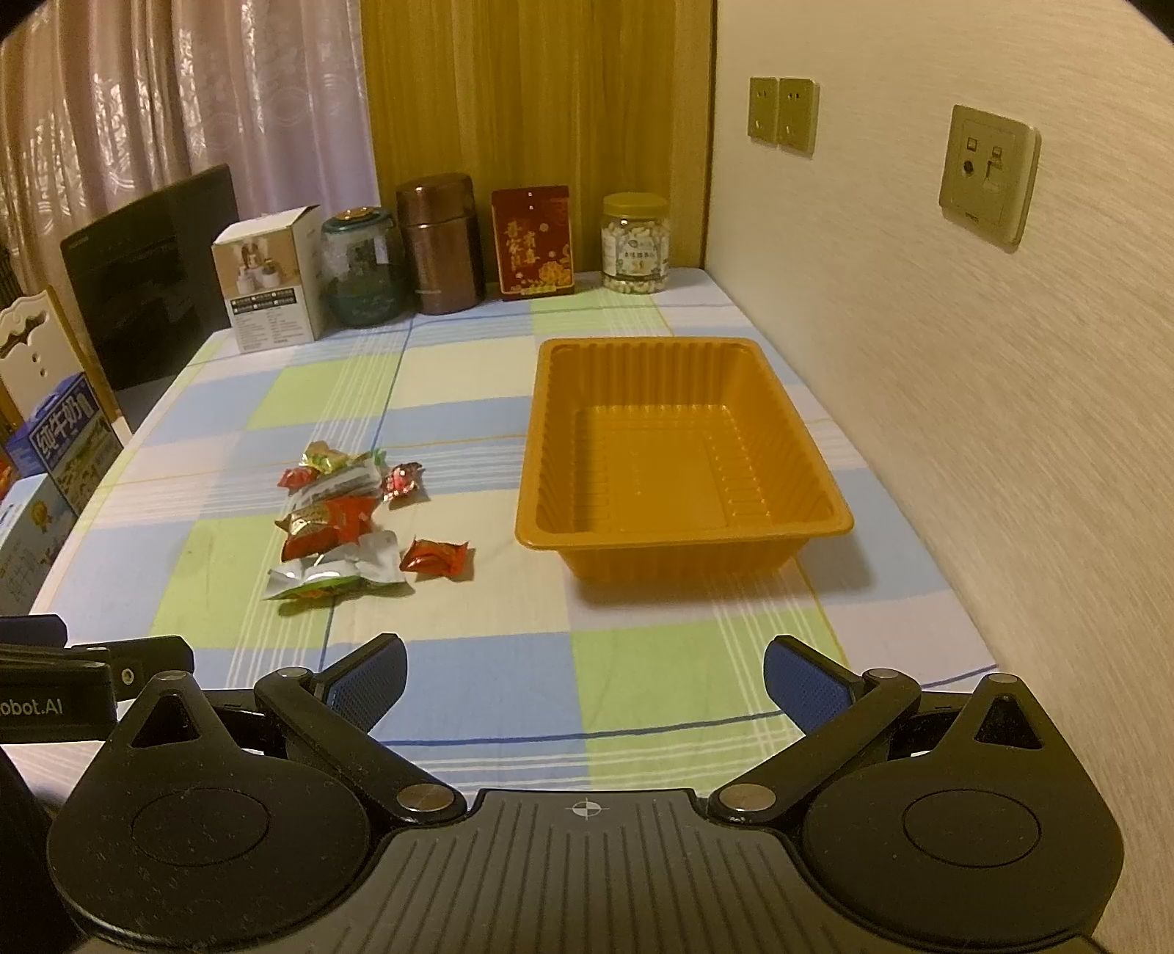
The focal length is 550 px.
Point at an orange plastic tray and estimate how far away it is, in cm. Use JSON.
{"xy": [674, 461], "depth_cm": 47.0}
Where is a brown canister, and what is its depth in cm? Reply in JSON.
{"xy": [438, 213], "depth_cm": 63.6}
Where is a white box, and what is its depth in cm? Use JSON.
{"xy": [266, 260], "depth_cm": 59.5}
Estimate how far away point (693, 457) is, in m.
0.474
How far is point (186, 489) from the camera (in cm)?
46.8
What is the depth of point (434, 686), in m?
0.321
